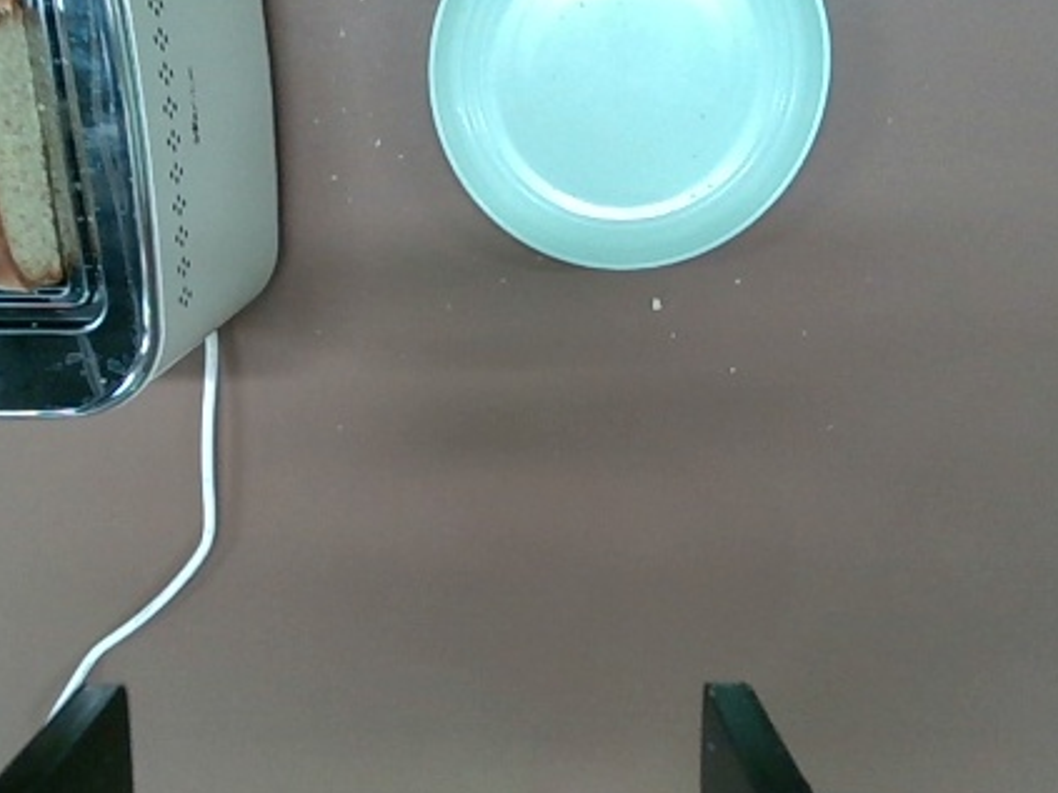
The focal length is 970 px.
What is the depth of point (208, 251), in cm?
43.8
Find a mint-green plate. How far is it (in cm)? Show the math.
Location: (631, 46)
Opposite edges: (431, 65), (829, 65)
Size in the image = 829 - 431 = 398 px
Actual size ≈ 19.8 cm
Depth = focal length * actual size / size in the image = 970 * 19.8 / 398 = 48.3 cm
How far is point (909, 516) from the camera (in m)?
0.565
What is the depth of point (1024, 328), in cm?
52.4
